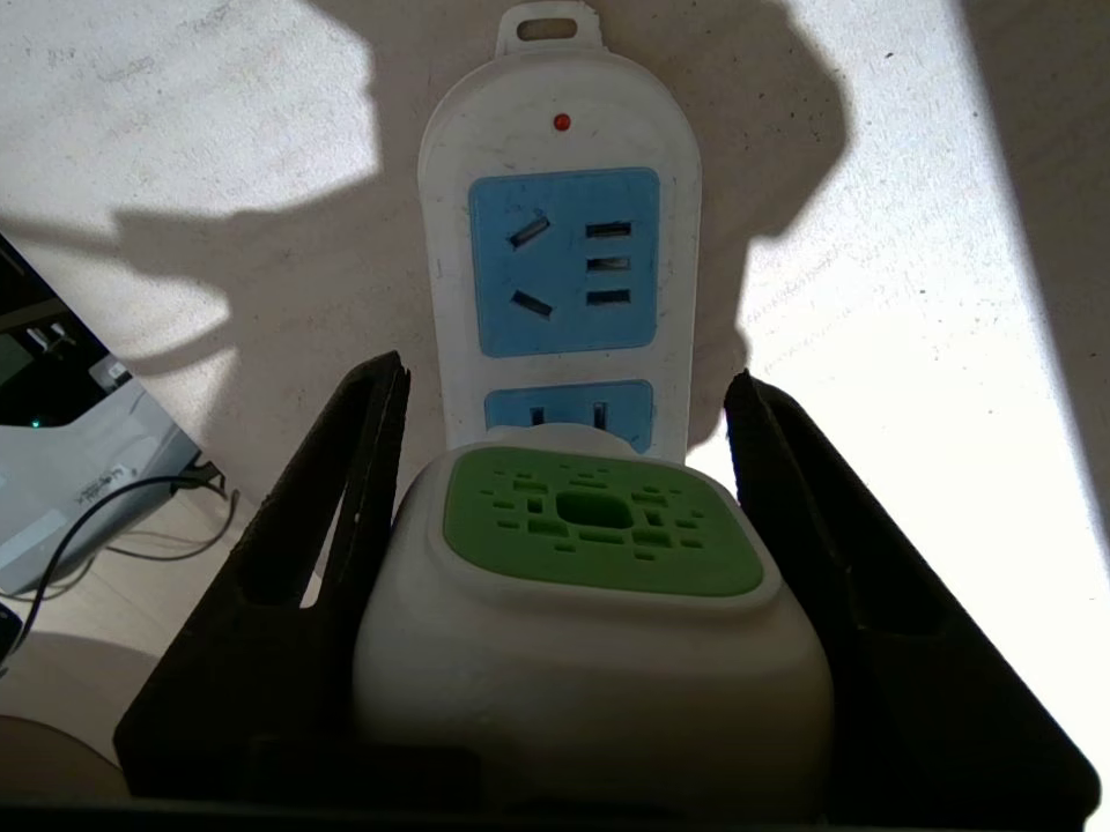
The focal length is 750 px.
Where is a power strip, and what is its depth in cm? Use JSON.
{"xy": [561, 169], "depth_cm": 14.2}
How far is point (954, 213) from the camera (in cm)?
17.8
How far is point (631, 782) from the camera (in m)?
0.067
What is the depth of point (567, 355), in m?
0.152
